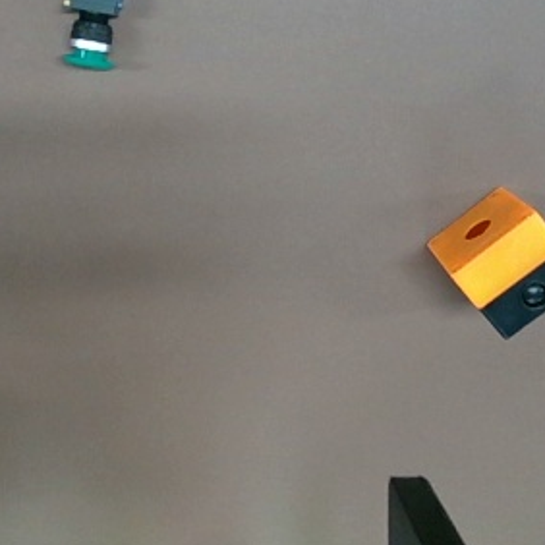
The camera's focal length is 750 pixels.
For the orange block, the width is 7 centimeters.
